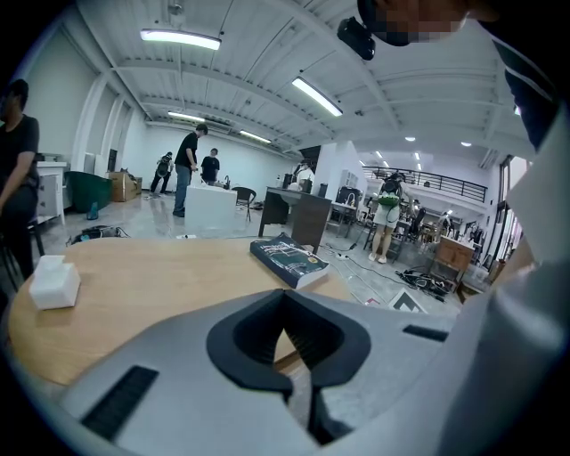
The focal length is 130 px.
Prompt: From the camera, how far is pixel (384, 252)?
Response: About 2.02 meters.

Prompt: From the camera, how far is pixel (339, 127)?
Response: About 3.09 meters.

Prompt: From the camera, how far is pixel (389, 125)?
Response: About 2.15 meters.

